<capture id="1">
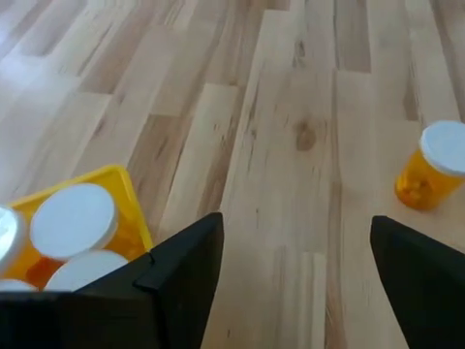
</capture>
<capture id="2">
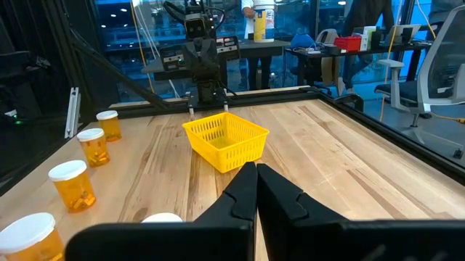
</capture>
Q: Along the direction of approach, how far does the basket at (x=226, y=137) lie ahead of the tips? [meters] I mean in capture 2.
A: 0.402 m
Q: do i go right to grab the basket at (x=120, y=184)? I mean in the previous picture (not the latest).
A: no
